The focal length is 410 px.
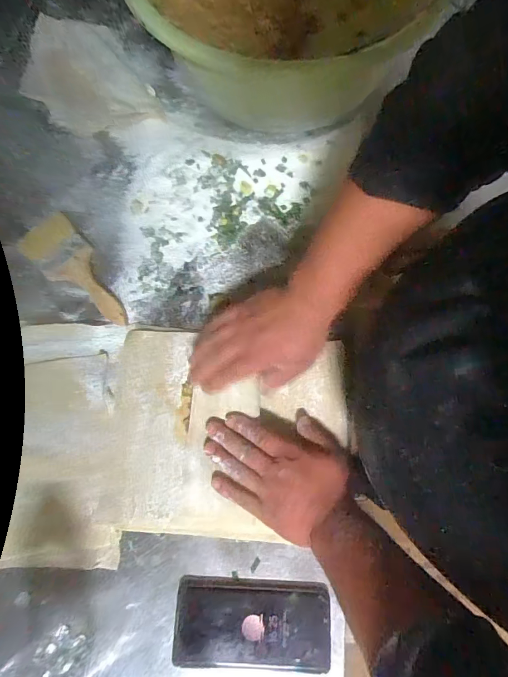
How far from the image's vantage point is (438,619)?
0.306m

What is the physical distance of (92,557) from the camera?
1.484 feet

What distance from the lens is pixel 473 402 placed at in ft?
1.245

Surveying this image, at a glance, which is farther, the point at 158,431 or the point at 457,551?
the point at 158,431

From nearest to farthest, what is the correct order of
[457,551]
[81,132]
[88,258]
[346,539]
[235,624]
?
1. [457,551]
2. [346,539]
3. [235,624]
4. [88,258]
5. [81,132]

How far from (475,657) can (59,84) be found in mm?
865

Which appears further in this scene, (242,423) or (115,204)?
(115,204)

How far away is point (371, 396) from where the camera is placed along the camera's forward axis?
1.362ft

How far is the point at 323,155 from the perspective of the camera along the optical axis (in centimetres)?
62.8

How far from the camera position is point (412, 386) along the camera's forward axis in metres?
0.402

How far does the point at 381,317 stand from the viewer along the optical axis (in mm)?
406

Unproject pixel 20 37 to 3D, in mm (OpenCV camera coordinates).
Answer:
(-377, -487, 659)

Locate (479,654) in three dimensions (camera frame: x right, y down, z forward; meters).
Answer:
(0.155, 0.218, 0.281)

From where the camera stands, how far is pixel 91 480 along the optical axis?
48.1cm

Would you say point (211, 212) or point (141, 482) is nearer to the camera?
point (141, 482)

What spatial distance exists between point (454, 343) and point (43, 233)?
54.4cm

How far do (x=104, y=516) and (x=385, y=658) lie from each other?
0.315 meters

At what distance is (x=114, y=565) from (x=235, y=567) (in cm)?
13.4

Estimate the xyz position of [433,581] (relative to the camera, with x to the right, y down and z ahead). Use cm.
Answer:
(14.4, 19.6, 32.9)

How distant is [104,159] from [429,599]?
68.6 centimetres

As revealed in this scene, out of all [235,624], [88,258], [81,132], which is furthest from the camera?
[81,132]

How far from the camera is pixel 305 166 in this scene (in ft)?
2.048

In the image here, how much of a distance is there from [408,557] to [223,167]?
545 millimetres
